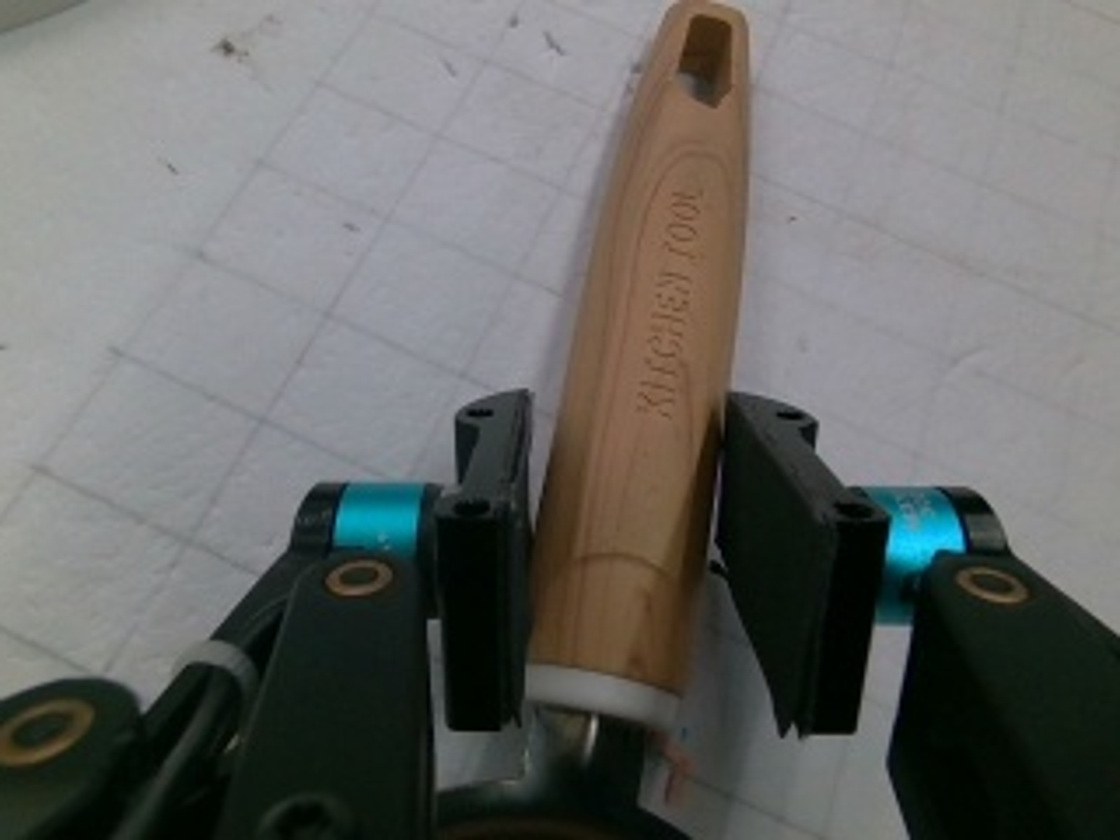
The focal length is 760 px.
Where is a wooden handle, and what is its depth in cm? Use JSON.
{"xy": [631, 463], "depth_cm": 8.7}
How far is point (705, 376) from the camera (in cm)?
9.3
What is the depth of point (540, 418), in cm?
11.8
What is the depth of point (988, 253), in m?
0.14
